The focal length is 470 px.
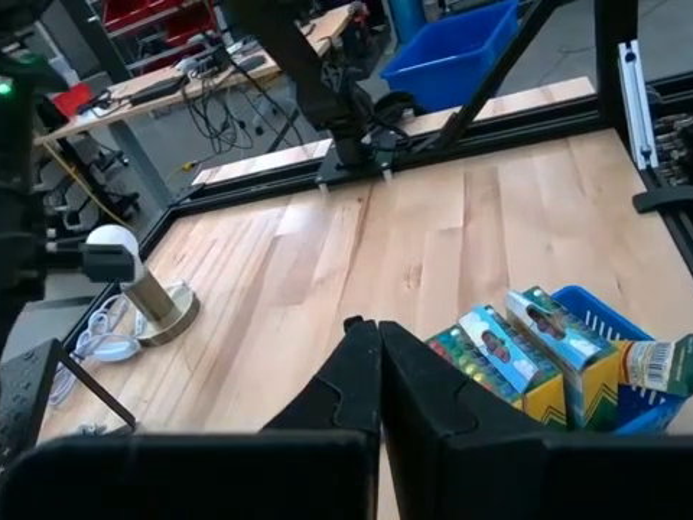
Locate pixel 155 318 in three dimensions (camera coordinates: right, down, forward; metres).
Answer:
(-0.247, 0.075, 0.596)

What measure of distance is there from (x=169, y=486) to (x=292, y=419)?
2.8 cm

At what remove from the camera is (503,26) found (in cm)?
178.4

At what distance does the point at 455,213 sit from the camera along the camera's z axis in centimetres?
58.9

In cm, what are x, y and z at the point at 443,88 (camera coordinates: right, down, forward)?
(36.1, -63.7, 175.2)

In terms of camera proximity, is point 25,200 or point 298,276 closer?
point 25,200

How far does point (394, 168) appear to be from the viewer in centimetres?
71.4

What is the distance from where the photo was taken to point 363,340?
3.67 inches

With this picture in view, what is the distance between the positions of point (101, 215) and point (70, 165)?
1.240 feet

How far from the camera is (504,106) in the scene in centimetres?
75.7

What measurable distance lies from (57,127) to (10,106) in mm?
2547

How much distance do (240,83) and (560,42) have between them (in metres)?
2.166

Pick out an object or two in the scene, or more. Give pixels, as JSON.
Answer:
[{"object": "white cord", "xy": [117, 350]}]

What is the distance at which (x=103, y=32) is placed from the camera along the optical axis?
439.3 centimetres

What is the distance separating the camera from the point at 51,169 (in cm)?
269.9

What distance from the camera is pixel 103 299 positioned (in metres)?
0.673

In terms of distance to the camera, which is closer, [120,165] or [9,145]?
[9,145]

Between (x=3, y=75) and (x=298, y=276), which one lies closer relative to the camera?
(x=3, y=75)
